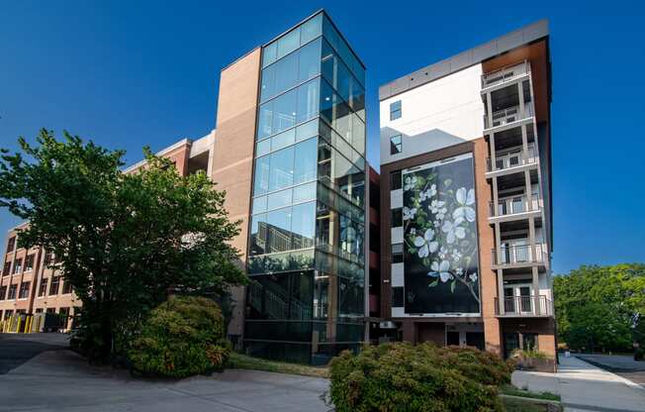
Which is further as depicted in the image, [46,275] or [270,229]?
[46,275]

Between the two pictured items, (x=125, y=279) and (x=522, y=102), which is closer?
(x=125, y=279)

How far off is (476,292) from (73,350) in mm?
22287

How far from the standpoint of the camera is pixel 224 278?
19609mm

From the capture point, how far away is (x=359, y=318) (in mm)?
24953

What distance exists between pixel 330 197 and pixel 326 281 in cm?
477

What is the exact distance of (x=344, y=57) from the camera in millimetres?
26875

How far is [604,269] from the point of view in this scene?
65.9 m

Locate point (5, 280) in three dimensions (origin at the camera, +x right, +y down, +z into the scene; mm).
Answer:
(-44239, 10421, 57125)

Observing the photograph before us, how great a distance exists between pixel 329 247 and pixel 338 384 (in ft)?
51.1

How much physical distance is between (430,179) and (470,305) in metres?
9.25

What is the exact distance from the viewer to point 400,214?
31.1 meters

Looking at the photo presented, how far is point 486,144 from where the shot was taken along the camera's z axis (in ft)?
92.2

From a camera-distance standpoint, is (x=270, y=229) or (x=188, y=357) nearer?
(x=188, y=357)

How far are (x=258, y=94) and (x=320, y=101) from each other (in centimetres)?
556

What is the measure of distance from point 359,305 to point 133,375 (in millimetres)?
14474

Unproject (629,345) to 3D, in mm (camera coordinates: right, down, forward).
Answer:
(44172, 19988, 58875)

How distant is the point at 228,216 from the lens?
2627 cm

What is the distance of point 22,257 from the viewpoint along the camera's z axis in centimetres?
5431

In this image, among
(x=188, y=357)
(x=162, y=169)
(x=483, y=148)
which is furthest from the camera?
(x=483, y=148)

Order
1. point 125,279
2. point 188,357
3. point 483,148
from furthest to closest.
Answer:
point 483,148 > point 125,279 > point 188,357

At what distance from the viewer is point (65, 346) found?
68.3ft

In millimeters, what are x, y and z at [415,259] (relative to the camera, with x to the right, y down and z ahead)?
(6672, 3848, 29219)
